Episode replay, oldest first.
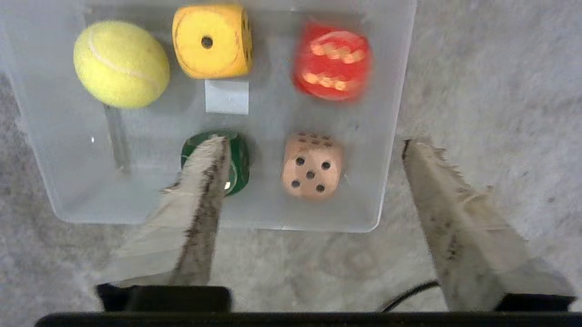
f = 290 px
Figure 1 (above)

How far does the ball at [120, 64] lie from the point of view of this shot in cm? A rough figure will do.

~22 cm

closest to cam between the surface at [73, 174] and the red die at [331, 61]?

The red die at [331, 61]

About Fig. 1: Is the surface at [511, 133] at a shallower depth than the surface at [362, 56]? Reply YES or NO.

NO

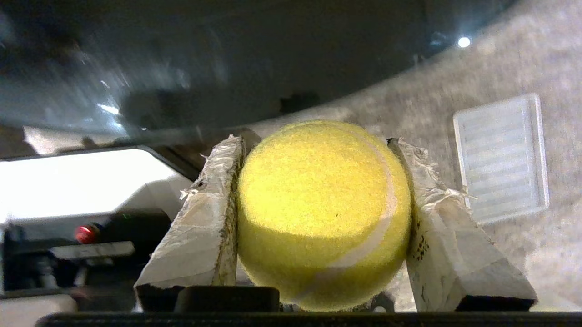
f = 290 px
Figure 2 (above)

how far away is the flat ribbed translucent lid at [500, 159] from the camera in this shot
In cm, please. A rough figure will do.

~65 cm

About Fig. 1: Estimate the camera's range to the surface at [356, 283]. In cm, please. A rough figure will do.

~36 cm

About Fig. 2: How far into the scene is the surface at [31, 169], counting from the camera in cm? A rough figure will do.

~69 cm

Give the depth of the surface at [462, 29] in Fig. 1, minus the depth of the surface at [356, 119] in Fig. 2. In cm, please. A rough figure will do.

-39 cm

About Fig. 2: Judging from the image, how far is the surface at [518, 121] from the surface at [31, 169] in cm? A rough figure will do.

~113 cm

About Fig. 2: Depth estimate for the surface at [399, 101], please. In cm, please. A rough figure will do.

~64 cm

